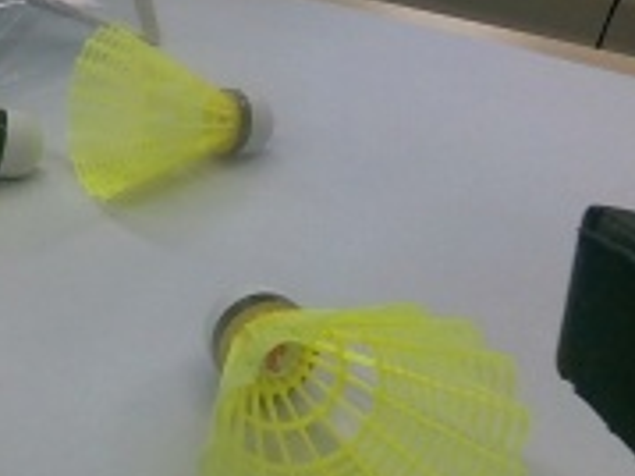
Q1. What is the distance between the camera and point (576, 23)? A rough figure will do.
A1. About 157 cm from the camera.

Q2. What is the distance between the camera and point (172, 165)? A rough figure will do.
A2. About 29 cm from the camera.

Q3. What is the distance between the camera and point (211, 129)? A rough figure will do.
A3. About 29 cm from the camera.

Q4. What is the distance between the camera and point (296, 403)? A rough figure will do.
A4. About 20 cm from the camera.

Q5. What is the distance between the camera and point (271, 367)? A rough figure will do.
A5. About 20 cm from the camera.

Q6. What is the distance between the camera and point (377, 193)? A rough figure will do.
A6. About 30 cm from the camera.

